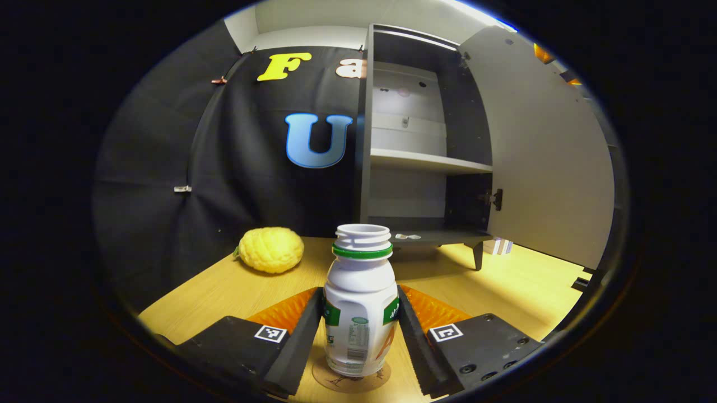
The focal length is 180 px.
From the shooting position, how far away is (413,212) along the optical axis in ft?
2.104

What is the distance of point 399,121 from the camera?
603 millimetres

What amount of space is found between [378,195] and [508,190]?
0.420m

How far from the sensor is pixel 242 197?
2.338ft

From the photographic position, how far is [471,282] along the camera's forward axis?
1.204 feet

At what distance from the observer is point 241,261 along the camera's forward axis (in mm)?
442

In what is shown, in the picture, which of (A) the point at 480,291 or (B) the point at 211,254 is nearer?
(A) the point at 480,291

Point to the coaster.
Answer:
[350, 380]

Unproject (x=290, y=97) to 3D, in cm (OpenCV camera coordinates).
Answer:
(-32.9, -59.9, 69.7)

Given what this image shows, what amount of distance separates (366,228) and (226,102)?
42.03 inches

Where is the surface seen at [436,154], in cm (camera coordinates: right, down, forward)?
(31.1, -21.9, 63.0)

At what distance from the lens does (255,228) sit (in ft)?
2.430

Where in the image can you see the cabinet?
(417, 162)

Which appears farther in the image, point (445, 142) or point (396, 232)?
point (445, 142)

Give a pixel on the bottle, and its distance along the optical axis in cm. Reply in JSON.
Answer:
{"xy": [360, 313], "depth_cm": 9.1}

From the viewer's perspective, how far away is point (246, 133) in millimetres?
673

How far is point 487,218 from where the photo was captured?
0.400 m

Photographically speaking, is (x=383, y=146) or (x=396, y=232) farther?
(x=383, y=146)

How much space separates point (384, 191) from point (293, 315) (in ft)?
1.851

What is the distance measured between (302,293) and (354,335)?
5.7 cm
